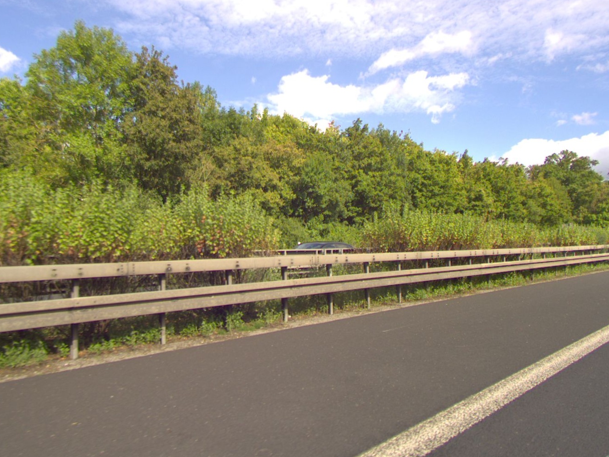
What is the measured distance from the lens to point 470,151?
219 feet

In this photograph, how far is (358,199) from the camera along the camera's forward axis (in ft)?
150

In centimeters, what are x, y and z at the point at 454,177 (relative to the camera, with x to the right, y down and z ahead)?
(1597, -525, 5137)

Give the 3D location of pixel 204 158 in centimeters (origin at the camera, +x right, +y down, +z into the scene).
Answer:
(-753, -503, 3367)

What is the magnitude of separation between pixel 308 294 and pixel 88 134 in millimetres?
19234

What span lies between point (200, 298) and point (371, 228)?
7.16 m

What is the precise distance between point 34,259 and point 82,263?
104cm

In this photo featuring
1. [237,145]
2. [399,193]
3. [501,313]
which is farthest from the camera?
[399,193]

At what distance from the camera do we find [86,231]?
5.83 meters

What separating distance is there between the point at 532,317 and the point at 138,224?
281 inches

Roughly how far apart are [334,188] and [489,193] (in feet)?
97.8

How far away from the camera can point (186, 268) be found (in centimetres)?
689

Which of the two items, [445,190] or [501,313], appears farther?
[445,190]

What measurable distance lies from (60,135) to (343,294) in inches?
762

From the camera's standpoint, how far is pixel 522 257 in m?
17.5

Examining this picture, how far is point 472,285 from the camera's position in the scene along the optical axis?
1456cm

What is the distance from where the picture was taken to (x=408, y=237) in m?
12.5

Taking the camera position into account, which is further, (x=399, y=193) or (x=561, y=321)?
(x=399, y=193)

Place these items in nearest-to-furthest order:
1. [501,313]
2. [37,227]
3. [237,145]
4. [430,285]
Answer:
[37,227] → [501,313] → [430,285] → [237,145]

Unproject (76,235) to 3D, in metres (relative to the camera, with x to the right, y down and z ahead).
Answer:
(-3.20, 0.09, 6.11)

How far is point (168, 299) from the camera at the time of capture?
6452 mm

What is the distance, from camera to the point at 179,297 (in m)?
6.56

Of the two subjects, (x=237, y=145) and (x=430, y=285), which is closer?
(x=430, y=285)
